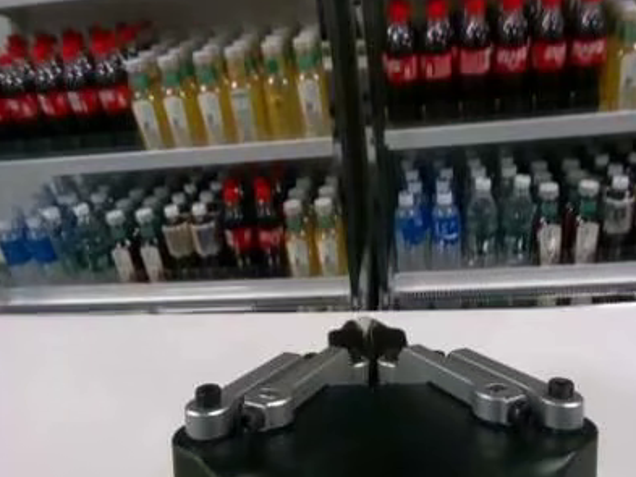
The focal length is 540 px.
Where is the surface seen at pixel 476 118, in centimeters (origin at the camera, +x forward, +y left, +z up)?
(106.2, -32.4, 24.4)

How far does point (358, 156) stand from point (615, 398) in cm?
78.4

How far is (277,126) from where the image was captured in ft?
3.763

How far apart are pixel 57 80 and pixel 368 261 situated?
0.780 metres

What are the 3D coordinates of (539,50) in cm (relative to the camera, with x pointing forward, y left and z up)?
(98.9, -42.8, 36.1)

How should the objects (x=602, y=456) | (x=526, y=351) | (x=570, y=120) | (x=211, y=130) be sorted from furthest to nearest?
(x=211, y=130), (x=570, y=120), (x=526, y=351), (x=602, y=456)

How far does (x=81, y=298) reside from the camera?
131.6 centimetres

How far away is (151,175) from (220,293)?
0.432m

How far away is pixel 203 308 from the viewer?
1.279 m

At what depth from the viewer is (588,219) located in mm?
1095

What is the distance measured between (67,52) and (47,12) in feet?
1.198

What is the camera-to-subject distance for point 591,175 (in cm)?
113.9

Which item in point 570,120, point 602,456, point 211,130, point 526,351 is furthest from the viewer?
point 211,130

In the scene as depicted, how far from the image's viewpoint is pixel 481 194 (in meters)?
1.110

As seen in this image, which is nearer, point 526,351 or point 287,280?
point 526,351

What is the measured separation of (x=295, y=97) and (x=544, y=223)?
0.594m

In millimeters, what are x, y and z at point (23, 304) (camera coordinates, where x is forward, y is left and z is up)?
(1349, 717, -161)

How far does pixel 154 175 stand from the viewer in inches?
58.03

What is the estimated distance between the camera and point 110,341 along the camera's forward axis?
449 mm

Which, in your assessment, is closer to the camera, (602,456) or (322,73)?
(602,456)

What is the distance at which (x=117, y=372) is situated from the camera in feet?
1.365

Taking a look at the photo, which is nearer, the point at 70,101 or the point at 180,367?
the point at 180,367

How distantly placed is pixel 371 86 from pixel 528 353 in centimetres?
74.9
